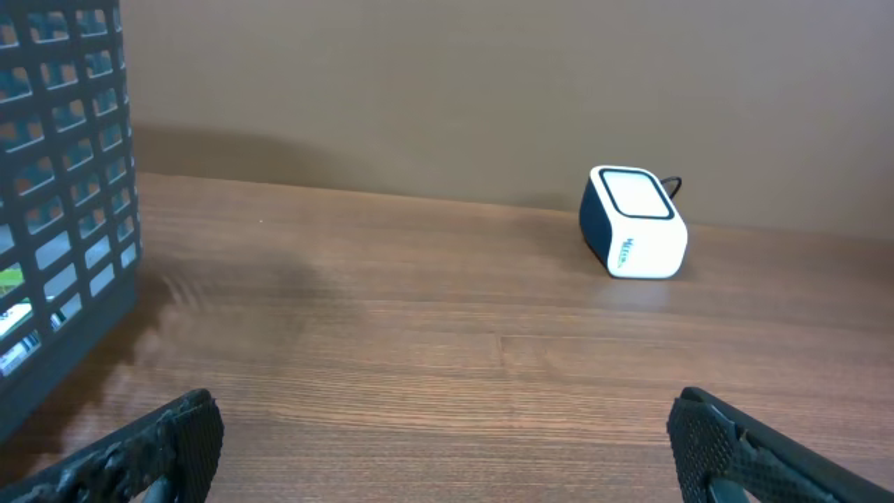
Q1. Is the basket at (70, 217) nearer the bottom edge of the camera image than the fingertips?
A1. No

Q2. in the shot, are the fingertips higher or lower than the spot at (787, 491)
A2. Higher

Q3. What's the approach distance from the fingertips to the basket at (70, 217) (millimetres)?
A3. 190 mm

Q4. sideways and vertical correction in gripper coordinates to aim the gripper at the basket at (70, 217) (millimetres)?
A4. 235 mm to the left, 31 mm down

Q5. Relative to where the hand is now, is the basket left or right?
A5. Left

